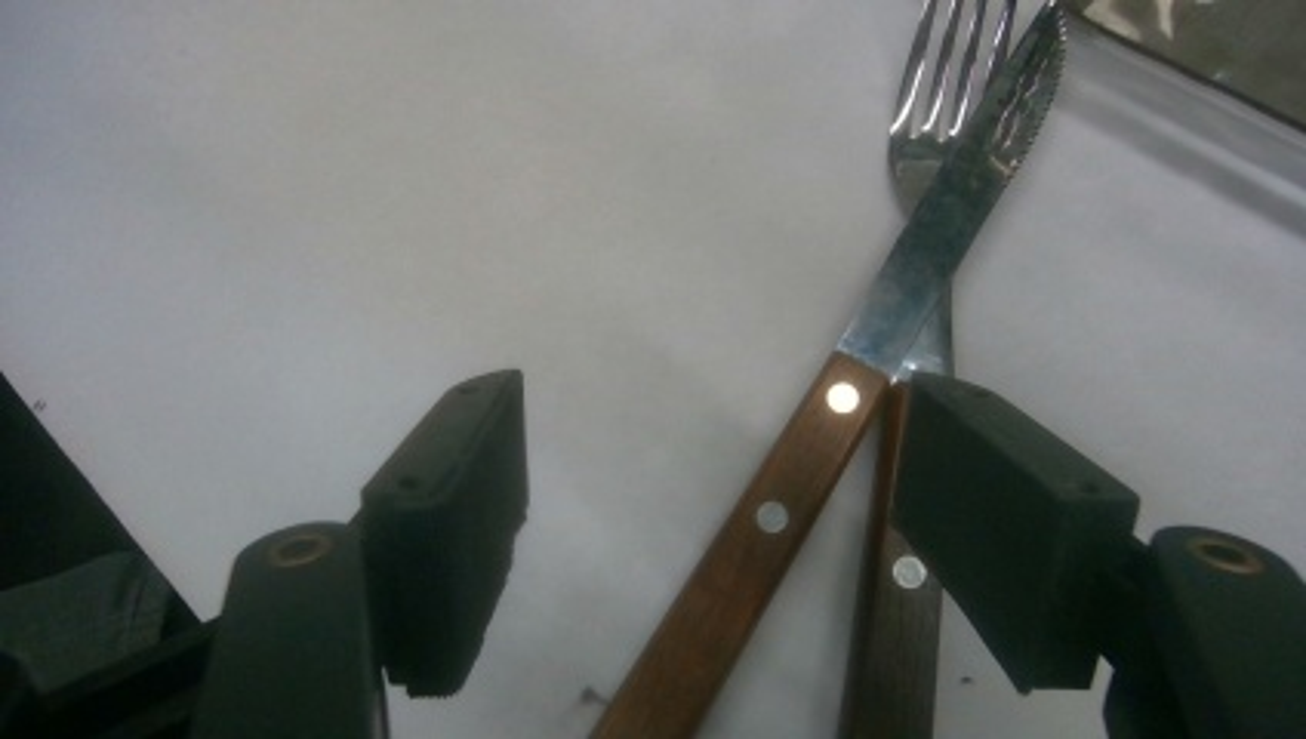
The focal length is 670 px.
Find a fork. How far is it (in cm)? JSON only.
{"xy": [885, 709], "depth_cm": 11.6}
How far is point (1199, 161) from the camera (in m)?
0.154
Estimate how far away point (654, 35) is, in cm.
17.9
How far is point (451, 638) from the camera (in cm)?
6.8
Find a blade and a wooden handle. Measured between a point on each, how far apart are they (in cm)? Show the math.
Blade: pixel (971, 177), depth ≈ 15.0 cm
Wooden handle: pixel (679, 675), depth ≈ 12.0 cm
Gap in the image plane ≈ 11.9 cm
Depth gap = 15.0 − 12.0 = 3.0 cm
Distance = √(gap in the image plane² + depth gap²) = √(11.9² + 3.0²) = 12.3 cm
